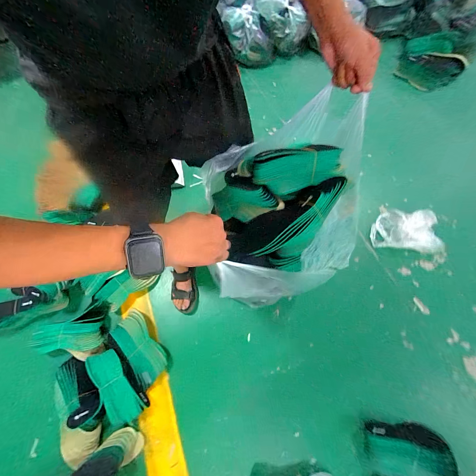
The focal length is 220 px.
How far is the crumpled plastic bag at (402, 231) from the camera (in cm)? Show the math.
Opposite edges: (369, 239), (444, 243)
Actual span ≈ 34.1 cm
Span in pixels = sqrt((444 - 369)^2 + (243 - 239)^2) = 75 px
Depth = focal length * actual span / span in pixels = 220 * 34.1 / 75 = 100.0 cm
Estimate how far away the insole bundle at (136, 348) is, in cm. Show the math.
Opposite edges: (120, 316), (158, 377)
Actual span ≈ 28.2 cm
Span in pixels = sqrt((158 - 120)^2 + (377 - 316)^2) = 72 px
Depth = focal length * actual span / span in pixels = 220 * 28.2 / 72 = 86.2 cm
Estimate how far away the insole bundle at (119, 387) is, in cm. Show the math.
Opposite edges: (100, 354), (131, 423)
Actual span ≈ 27.9 cm
Span in pixels = sqrt((131 - 100)^2 + (423 - 354)^2) = 76 px
Depth = focal length * actual span / span in pixels = 220 * 27.9 / 76 = 80.8 cm
